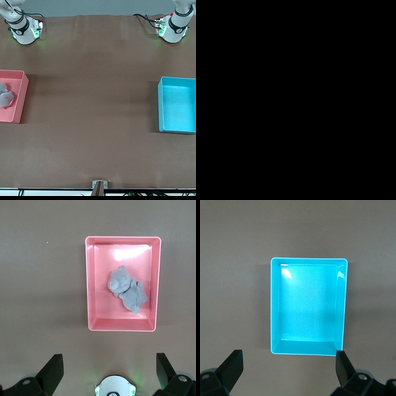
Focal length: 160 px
Input: Quick check: fingertips to the grey soft toy at 127,294, along the approach axis, how far? Roughly is fine. Write numbers in words.
Output: four hundred twenty-eight millimetres
Input: The grey soft toy at 127,294, left or right of the fingertips, and how much? Roughly is fine. Write numbers in words.
Output: right forty-two millimetres
Input: Please report the up or down distance, in the wrist camera image, between the gripper's pointing line and the grey soft toy at 127,294. Roughly is fine. Write numbers in words.
Output: up twenty-seven millimetres
